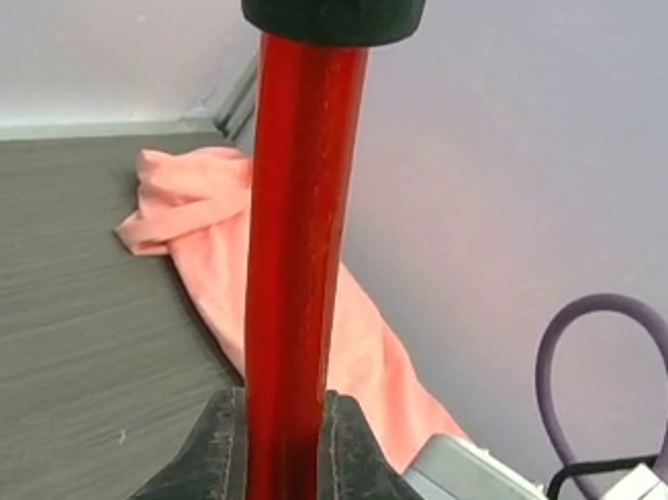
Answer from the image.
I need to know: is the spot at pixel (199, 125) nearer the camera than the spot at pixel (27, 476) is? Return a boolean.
false

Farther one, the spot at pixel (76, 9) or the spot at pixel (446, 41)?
the spot at pixel (446, 41)

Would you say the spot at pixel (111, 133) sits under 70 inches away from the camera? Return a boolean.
true

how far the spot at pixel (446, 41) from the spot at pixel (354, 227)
8.7 inches

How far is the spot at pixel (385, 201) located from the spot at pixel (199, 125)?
9.6 inches

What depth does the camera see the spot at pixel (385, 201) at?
34.7 inches

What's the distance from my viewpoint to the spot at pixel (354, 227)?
35.9 inches

